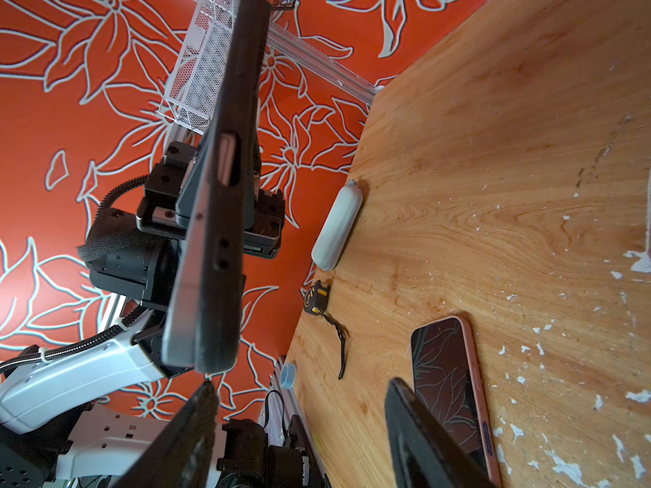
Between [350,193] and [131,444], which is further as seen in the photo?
[350,193]

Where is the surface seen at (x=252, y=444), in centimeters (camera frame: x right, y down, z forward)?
(-11.0, 27.8, 40.4)

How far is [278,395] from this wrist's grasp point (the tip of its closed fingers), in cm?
65.7

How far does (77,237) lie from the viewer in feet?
1.88

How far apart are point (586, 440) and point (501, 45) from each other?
0.41 metres

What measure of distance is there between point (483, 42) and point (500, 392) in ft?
1.41

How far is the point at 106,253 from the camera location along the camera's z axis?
0.23m

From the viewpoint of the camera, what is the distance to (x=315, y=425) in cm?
48.0

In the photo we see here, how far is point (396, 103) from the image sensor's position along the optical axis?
60.6 centimetres

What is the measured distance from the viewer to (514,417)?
229mm

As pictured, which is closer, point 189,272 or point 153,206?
point 189,272

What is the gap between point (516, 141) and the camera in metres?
0.31

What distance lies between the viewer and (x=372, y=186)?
0.58 meters

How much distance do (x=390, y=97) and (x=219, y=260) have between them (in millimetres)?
681

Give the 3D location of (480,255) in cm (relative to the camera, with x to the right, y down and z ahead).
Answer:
(16.1, 1.1, 30.2)

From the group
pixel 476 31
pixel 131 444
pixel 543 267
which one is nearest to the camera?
pixel 543 267

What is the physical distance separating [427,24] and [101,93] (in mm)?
706

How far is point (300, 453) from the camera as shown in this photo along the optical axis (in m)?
0.46

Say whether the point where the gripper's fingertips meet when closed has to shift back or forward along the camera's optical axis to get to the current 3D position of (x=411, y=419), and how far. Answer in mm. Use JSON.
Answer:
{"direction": "back", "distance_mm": 20}

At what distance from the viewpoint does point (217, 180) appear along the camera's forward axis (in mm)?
77

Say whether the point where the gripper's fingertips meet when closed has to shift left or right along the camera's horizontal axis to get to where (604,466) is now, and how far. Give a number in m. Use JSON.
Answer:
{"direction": "right", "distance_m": 0.173}

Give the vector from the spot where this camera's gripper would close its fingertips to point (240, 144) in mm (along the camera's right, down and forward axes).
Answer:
(-20, -78, -12)

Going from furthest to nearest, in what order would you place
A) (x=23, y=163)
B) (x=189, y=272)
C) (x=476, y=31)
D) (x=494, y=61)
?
(x=23, y=163)
(x=476, y=31)
(x=494, y=61)
(x=189, y=272)

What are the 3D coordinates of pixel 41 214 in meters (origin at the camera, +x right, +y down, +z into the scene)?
(-0.623, -0.061, 0.546)

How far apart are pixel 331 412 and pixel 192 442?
1.434 ft

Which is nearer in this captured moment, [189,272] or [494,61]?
[189,272]

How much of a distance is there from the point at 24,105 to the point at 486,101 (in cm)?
86.6
